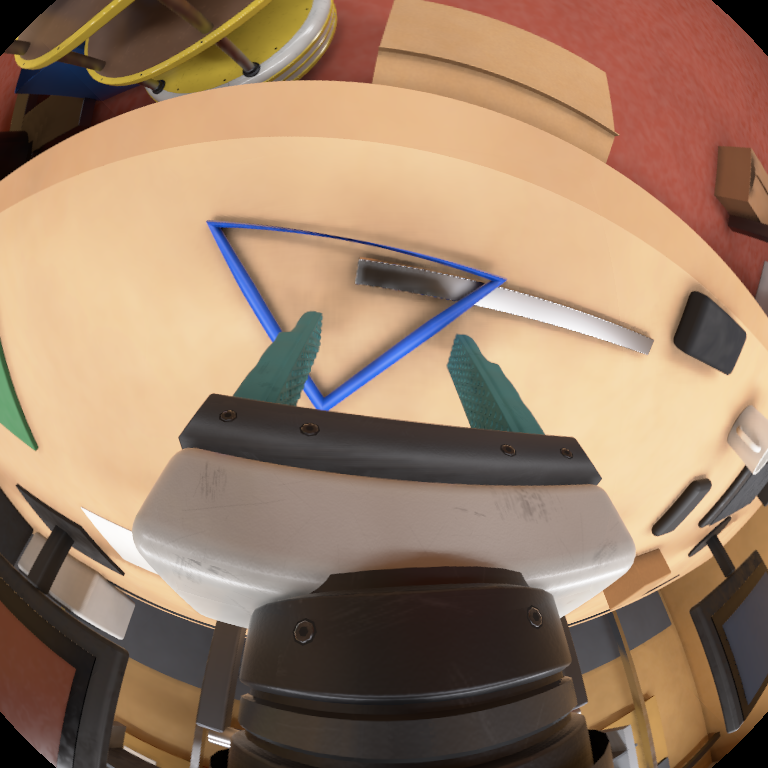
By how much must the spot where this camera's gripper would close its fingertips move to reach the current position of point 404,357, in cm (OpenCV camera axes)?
(1.2, 0.9, 2.3)

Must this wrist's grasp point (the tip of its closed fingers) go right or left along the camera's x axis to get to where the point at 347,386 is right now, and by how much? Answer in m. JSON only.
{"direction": "left", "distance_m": 0.027}

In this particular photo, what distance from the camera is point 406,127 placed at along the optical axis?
13.0cm

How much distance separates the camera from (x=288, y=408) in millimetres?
74

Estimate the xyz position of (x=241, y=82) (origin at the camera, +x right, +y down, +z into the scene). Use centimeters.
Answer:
(-35.2, -74.4, 42.3)

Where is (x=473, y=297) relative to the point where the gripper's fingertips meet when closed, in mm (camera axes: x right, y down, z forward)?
(50, -24, -16)

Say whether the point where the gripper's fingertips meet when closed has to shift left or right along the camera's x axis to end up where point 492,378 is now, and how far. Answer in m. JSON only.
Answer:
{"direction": "right", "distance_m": 0.048}

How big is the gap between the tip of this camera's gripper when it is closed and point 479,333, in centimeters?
6.5

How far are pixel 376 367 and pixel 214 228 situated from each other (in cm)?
13.8

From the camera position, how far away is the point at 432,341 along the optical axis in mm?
201

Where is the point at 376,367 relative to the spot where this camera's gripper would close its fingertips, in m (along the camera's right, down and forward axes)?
(-0.007, 0.016, 0.012)

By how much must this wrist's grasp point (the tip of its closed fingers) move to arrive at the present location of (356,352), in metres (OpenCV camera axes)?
(-0.021, 0.005, 0.021)

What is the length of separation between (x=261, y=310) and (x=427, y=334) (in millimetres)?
105

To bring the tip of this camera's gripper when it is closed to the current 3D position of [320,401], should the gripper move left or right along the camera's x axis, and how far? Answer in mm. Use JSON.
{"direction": "left", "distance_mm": 47}

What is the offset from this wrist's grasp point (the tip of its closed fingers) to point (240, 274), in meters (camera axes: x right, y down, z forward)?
(-0.091, -0.041, -0.019)

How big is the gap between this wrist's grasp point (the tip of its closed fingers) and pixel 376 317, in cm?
1.9

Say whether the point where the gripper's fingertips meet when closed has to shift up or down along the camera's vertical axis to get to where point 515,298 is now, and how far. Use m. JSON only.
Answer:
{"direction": "up", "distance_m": 0.028}

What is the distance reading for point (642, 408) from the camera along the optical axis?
0.24 m

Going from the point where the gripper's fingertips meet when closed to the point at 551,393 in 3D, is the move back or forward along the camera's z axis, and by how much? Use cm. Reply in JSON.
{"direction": "forward", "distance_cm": 4.1}
